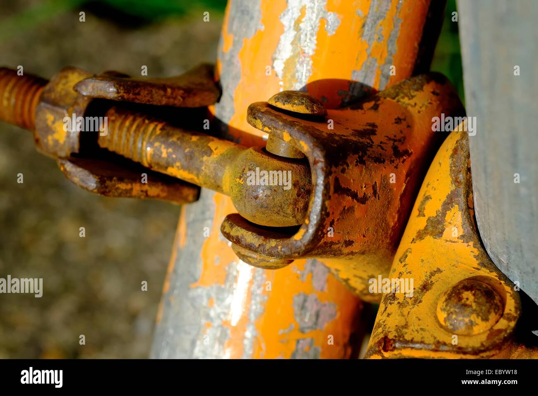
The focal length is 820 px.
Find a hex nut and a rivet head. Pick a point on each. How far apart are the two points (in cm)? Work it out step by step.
Hex nut: at (57, 111), depth ≈ 31.8 cm
Rivet head: at (469, 307), depth ≈ 25.1 cm
Offset across the image ≈ 15.8 cm
Depth offset = 31.8 - 25.1 = 6.7 cm
Straight-line distance = sqrt(offset across the image^2 + depth offset^2) = sqrt(15.8^2 + 6.7^2) = 17.2 cm
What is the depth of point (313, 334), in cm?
32.2
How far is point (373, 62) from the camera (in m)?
0.30
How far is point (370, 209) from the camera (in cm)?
27.4
